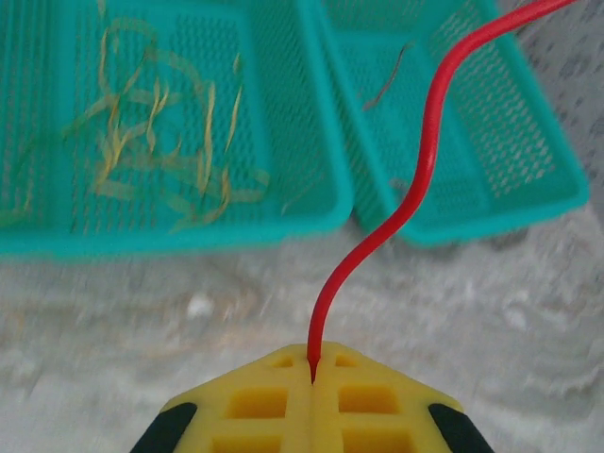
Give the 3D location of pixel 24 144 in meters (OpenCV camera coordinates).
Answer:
(-0.229, -0.067, 0.296)

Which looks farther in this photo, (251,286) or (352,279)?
(352,279)

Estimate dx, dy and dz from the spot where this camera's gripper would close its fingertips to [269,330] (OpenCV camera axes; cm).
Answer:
(-3.5, 6.0, 24.7)

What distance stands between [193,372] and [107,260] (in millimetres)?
120

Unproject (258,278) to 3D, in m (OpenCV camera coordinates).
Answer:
(-0.046, 0.049, 0.352)

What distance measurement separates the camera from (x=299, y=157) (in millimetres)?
338

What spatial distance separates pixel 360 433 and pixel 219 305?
291 mm

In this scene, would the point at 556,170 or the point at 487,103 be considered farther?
the point at 487,103

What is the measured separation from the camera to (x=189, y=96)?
388 mm

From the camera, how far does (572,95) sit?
0.628m

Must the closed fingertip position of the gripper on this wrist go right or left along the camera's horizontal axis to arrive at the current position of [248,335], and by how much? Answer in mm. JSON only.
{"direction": "left", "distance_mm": 53}

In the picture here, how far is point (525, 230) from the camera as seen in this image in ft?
1.611

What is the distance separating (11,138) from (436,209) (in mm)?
424

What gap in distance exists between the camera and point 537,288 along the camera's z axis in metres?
0.463

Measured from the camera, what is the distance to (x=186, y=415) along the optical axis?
0.197 ft

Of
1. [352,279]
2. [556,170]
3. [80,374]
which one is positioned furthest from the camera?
[556,170]

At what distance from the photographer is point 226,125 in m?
0.391

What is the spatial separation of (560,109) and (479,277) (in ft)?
1.383

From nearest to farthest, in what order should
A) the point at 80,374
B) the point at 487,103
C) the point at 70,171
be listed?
the point at 80,374 < the point at 70,171 < the point at 487,103

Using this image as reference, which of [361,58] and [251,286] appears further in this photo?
[361,58]

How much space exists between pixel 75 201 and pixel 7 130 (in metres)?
0.071

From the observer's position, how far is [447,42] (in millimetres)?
506

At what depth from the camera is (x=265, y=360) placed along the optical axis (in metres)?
0.081

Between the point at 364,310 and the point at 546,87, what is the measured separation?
58.5 centimetres

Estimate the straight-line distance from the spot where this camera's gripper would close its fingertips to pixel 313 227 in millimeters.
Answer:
177

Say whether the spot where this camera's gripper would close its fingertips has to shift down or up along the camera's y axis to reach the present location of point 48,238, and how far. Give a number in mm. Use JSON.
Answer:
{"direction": "up", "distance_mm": 29}

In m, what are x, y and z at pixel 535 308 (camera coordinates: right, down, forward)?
(0.282, 0.100, 0.451)
